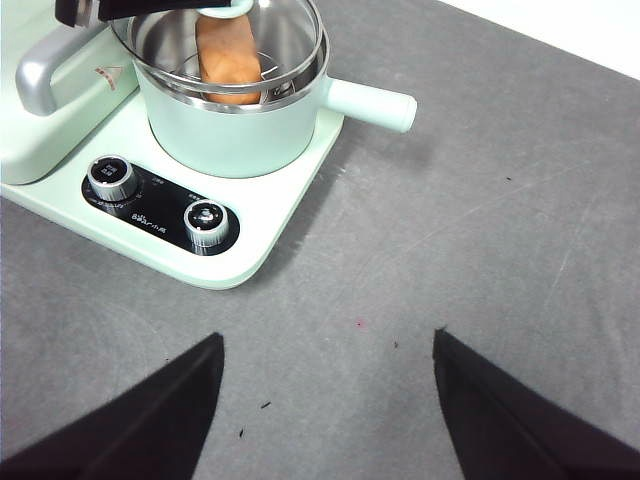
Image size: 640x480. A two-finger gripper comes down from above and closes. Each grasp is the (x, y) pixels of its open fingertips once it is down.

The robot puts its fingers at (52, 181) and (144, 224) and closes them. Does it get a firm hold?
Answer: No

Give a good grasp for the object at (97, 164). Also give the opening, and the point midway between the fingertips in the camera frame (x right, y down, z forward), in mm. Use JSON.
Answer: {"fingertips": [[71, 162], [162, 201]], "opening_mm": 83, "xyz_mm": [-173, -47, 371]}

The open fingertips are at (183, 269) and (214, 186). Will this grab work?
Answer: No

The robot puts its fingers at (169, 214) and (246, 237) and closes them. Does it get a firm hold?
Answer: Yes

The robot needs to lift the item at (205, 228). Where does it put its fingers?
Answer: [[172, 231], [243, 223]]

